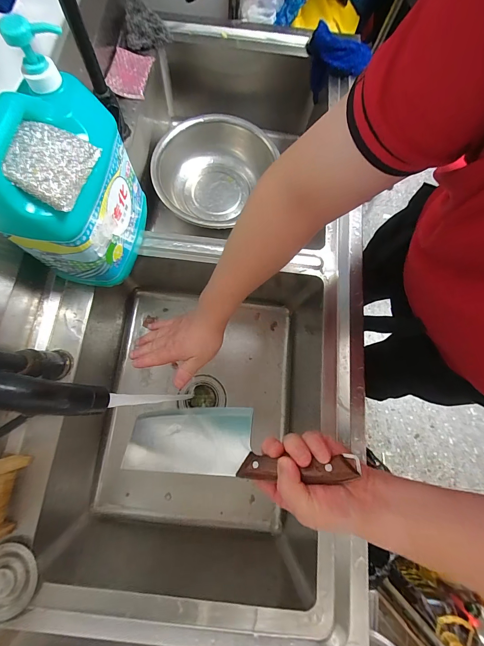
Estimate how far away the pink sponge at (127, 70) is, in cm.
69.8
